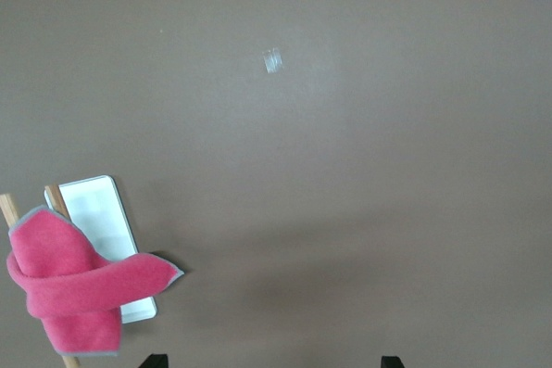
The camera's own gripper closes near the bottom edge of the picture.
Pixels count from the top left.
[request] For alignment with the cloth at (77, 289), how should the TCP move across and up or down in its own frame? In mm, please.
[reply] left: 270; down: 42
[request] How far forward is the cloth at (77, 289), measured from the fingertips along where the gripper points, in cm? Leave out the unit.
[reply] 28
